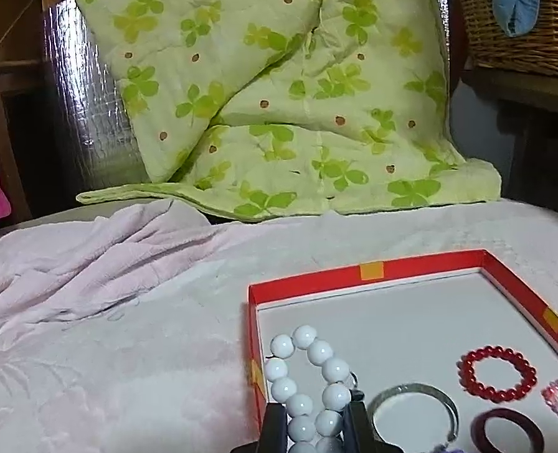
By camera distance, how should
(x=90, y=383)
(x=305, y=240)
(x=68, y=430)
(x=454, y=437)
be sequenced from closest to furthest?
(x=454, y=437), (x=68, y=430), (x=90, y=383), (x=305, y=240)

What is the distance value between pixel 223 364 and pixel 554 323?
0.991 ft

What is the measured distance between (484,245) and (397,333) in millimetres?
239

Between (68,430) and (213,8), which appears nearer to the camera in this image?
(68,430)

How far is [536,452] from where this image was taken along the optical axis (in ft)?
0.57

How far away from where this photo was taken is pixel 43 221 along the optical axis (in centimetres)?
65.9

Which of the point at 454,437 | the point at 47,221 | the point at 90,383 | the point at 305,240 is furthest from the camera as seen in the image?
the point at 47,221

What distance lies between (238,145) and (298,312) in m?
0.52

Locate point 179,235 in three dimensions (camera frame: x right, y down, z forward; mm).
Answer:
(-144, 9, 540)

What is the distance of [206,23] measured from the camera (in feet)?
2.46

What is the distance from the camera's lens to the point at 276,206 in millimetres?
654

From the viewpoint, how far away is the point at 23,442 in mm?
244

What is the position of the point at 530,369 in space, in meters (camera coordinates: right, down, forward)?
(0.201, 0.104, 0.240)

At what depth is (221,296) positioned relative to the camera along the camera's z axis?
1.407 feet

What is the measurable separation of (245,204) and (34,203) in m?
0.57

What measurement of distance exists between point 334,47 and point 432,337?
72.0 centimetres

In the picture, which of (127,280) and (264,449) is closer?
(264,449)

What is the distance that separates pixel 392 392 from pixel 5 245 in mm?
655

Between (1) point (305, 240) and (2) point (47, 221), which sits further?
(2) point (47, 221)

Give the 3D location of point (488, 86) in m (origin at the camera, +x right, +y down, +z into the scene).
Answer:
(0.500, -0.381, 0.809)

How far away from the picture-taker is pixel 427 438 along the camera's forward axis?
207 millimetres

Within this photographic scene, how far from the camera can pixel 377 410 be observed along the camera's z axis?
0.777 ft

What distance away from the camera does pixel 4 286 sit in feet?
1.56
